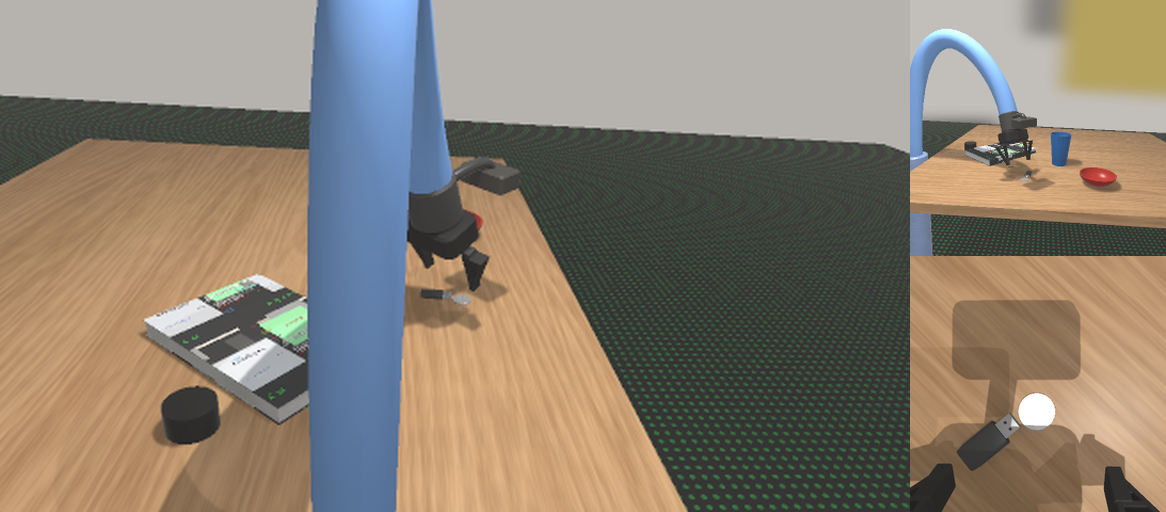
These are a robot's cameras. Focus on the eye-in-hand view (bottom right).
Can you measure the plug near column 988, row 442 to the coin near column 1036, row 411, in centimeters? A rough figure will do.
4 cm.
Let me know the depth of the plug near column 988, row 442. Give it in centimeters. A rough figure will do.
16 cm.
Estimate how far from the lens the coin near column 1036, row 411 is. Give it in centimeters. A rough figure will do.
16 cm.
What distance separates the spot at pixel column 1121, row 393 from the camera, in centimeters? A rough figure will do.
16 cm.
The spot at pixel column 988, row 409 from the spot at pixel column 1121, row 393, distance, in centimeters? A rough figure will do.
9 cm.
How far apart are the spot at pixel column 1044, row 500 and the spot at pixel column 1002, row 318 in real space, point to point, in centimeters? A rough figure will do.
13 cm.
What's the z-distance of the spot at pixel column 988, row 409 from the camera, in centimeters? A rough figure will do.
17 cm.
